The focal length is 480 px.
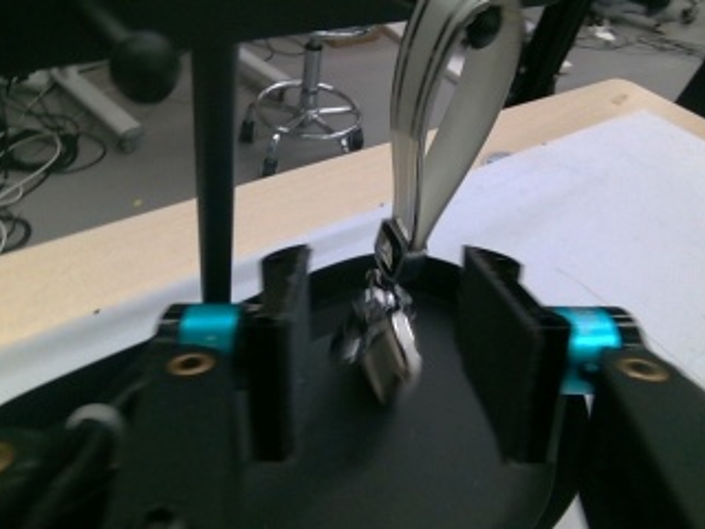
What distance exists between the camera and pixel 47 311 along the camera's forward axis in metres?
0.25

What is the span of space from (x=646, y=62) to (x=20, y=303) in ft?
11.55

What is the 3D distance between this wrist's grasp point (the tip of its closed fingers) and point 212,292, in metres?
0.10

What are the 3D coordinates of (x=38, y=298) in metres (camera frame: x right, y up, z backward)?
(-0.175, -0.019, -0.258)

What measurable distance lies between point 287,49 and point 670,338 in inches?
74.99

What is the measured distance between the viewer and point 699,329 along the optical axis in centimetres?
31.6

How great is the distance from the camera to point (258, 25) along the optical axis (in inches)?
4.20

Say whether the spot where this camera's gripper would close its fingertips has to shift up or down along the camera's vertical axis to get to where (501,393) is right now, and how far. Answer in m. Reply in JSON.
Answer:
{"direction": "down", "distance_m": 0.017}

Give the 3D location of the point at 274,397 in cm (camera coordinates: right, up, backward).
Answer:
(-1.3, -2.2, -8.0)

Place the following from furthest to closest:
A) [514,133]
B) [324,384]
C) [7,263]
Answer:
1. [514,133]
2. [7,263]
3. [324,384]

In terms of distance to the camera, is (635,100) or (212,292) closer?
(212,292)

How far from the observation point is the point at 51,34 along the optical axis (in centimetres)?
7.9

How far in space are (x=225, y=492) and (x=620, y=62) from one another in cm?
341.2

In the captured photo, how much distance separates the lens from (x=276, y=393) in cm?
8.0

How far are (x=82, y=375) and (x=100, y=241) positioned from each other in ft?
0.44

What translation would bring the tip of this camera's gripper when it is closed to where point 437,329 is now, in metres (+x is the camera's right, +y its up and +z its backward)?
(0.040, -0.030, -0.156)

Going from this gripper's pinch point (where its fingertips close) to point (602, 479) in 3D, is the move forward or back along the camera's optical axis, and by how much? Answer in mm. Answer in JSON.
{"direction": "back", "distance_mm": 48}

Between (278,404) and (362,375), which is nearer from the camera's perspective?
(278,404)

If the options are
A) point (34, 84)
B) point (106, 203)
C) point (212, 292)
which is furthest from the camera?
point (34, 84)

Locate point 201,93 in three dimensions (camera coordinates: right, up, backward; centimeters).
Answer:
(-3.9, 4.4, -12.1)

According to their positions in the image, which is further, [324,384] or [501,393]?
[324,384]

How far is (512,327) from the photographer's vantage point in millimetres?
83

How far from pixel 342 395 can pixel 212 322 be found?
0.16 metres

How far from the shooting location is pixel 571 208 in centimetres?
38.7

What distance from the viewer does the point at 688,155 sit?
48.7 centimetres

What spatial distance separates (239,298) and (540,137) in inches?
14.96

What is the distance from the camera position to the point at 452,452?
0.728ft
